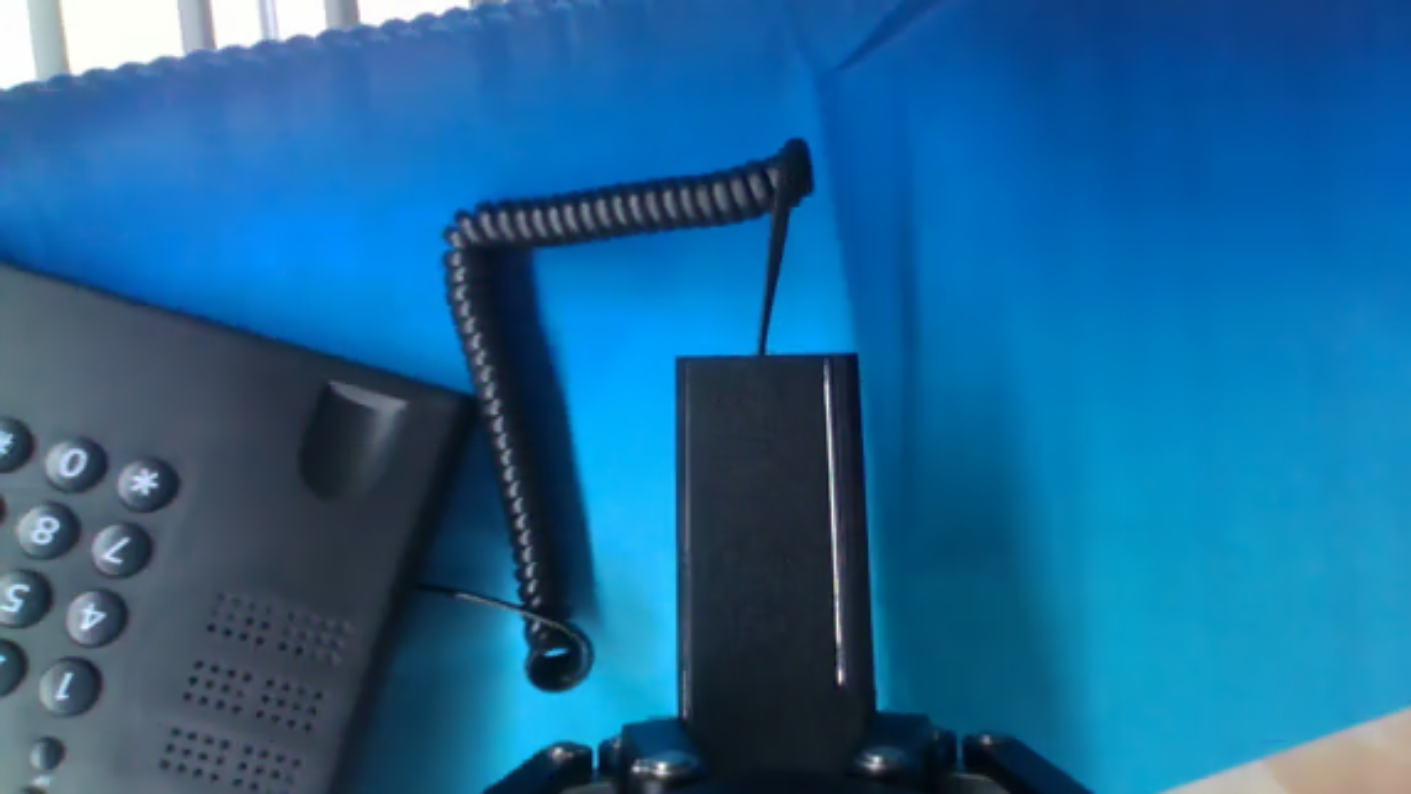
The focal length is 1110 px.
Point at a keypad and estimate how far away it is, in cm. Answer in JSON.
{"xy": [75, 484], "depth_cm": 28.2}
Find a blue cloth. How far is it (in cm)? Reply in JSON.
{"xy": [1187, 235], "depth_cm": 33.6}
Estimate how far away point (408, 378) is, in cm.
30.9
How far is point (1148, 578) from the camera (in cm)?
34.0
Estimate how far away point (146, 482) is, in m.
0.285
